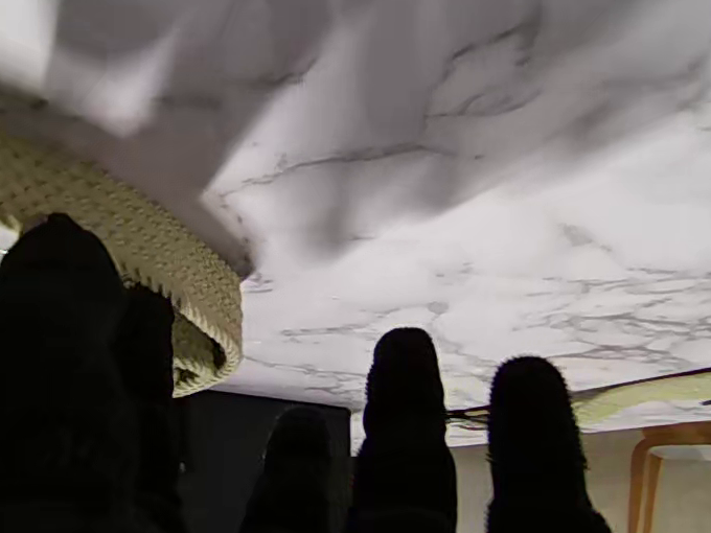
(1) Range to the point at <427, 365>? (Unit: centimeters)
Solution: 15 centimeters
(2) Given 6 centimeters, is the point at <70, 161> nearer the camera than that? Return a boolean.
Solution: false
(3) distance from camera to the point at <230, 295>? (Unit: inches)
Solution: 7 inches
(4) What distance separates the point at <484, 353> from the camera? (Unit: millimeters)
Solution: 305 millimeters
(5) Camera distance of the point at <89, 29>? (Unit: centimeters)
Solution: 10 centimeters
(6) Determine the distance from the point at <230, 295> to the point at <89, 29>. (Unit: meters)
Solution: 0.10 meters
